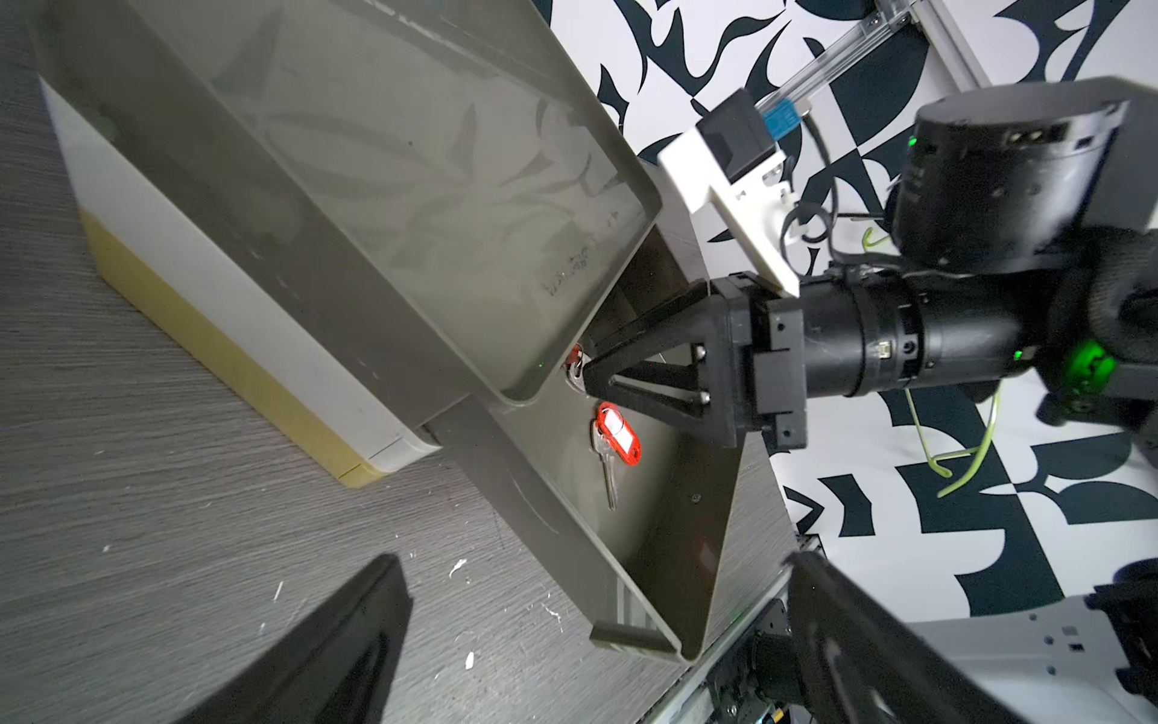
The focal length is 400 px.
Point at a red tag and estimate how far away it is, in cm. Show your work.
Pixel: (613, 426)
Edge pixels: (599, 406), (638, 462)
Size in pixels = sqrt((638 - 599)^2 + (462 - 406)^2) = 68 px
Physical size: about 4.8 cm
Depth = focal length * physical size / size in pixels = 400 * 4.8 / 68 = 28.2 cm
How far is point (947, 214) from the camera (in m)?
0.16
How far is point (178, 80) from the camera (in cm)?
11.3
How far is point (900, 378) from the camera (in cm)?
18.9
